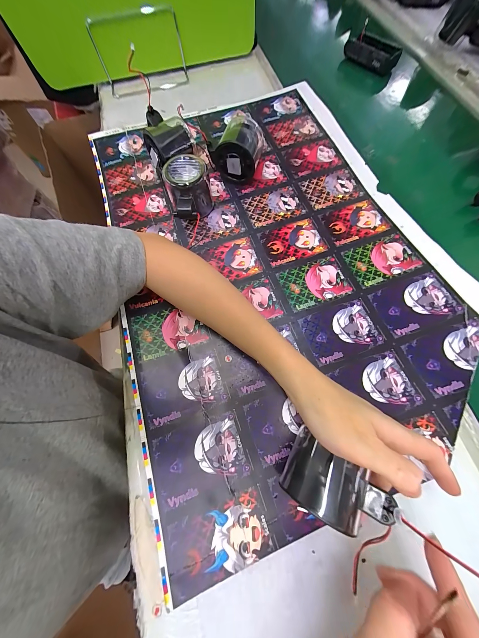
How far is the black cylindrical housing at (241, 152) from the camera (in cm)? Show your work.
Opposite edges: (254, 120), (225, 176)
Real size ≈ 9.1 cm
Apparent size = √((254 − 225)² + (176 − 120)²) = 63 px
Focal length ≈ 210 px
Depth = focal length × real size ÷ apparent size = 210 × 9.1 ÷ 63 = 30.3 cm
